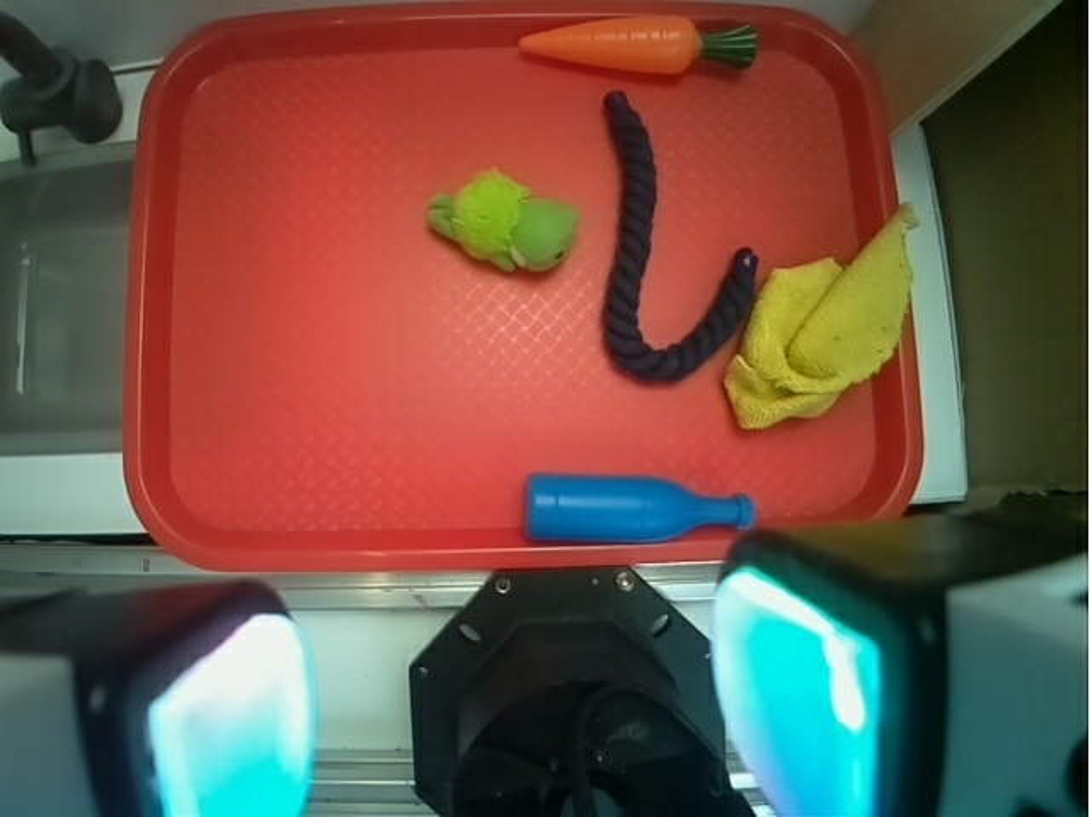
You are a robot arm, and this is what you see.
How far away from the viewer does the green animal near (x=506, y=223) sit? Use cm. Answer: 26 centimeters
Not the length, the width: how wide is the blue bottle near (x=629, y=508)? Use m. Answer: 0.03 meters
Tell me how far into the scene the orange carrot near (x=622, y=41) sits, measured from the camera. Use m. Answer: 0.29 meters
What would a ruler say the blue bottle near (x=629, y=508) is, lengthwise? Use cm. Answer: 11 centimeters
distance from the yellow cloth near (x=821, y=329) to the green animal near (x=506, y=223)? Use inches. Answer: 7 inches
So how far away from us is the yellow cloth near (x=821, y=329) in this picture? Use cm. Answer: 28 centimeters
